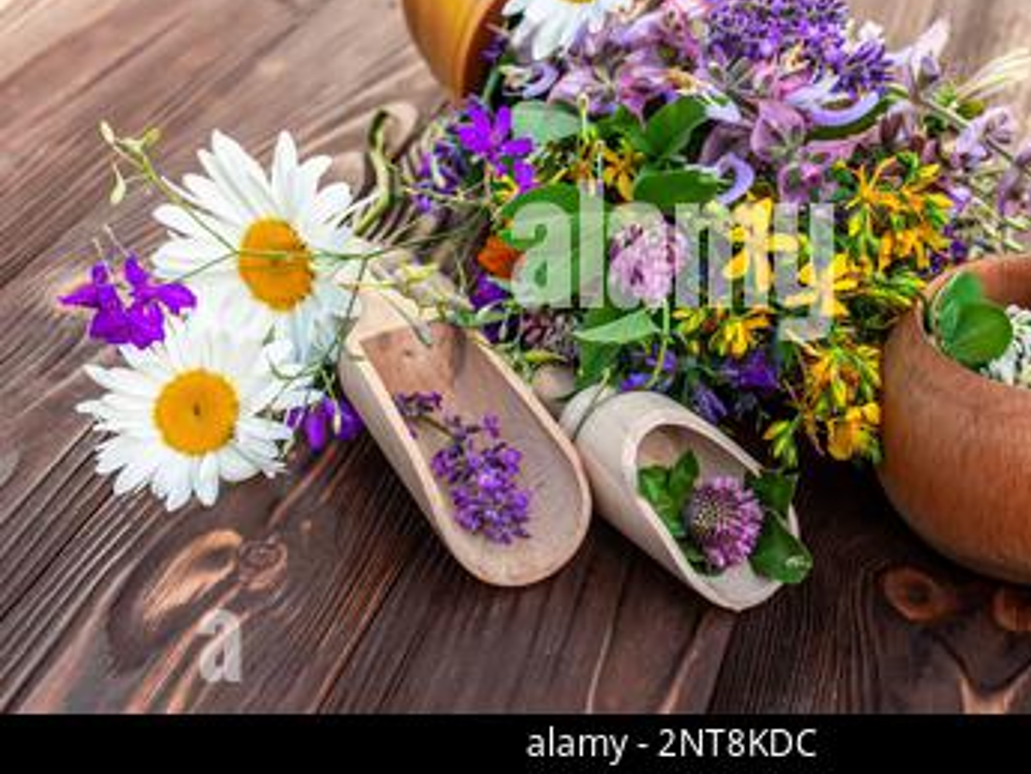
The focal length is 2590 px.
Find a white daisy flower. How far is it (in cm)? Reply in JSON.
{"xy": [195, 410], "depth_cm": 73.1}
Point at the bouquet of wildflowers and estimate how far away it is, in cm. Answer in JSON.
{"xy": [602, 222], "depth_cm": 73.7}
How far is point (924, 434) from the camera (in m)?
0.698
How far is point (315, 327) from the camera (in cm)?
74.9
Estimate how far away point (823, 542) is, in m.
0.737
